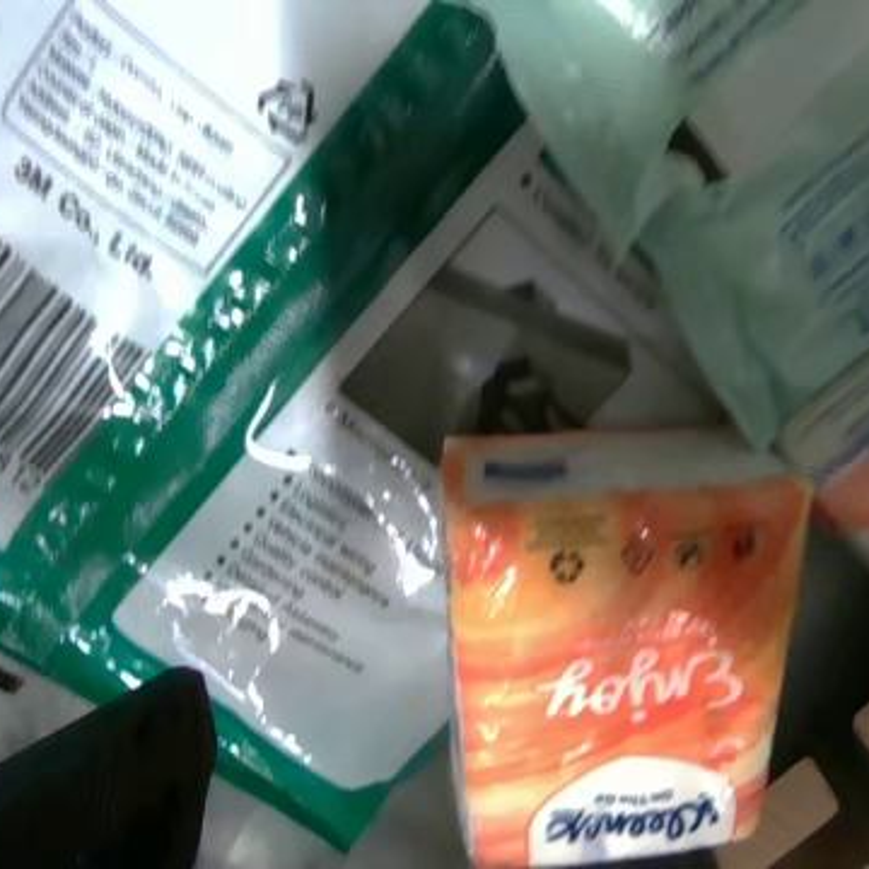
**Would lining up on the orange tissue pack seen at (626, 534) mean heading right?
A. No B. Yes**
B

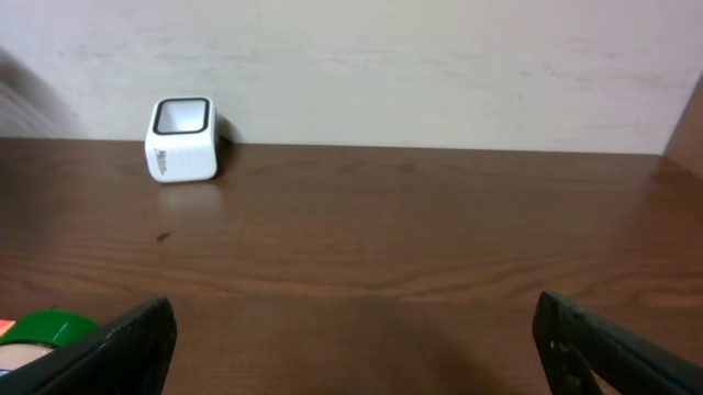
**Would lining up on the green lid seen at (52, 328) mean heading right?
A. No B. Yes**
A

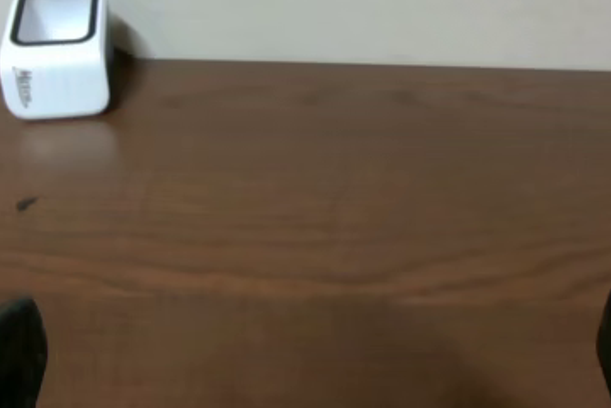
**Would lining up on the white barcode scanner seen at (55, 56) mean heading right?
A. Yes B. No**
B

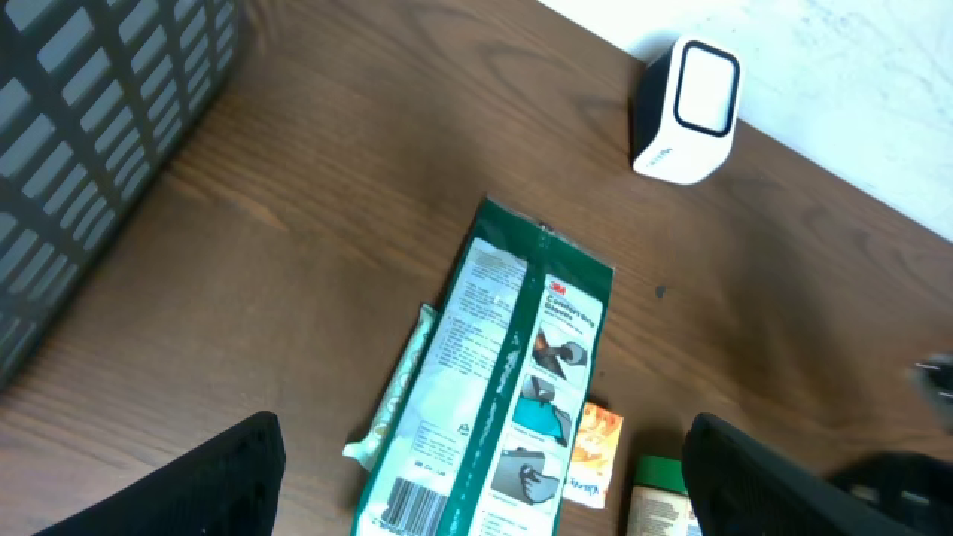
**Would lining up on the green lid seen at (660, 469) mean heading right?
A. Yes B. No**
A

